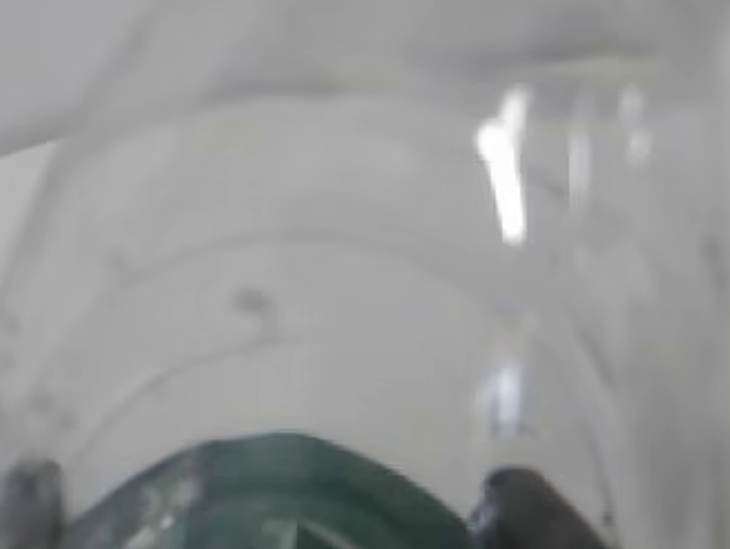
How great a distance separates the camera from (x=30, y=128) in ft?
1.16

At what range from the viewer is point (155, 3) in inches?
13.72

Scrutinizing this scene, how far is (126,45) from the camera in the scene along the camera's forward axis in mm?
353

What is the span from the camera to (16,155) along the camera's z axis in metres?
0.35

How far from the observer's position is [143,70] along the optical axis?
35.4cm

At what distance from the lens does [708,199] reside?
0.36 metres
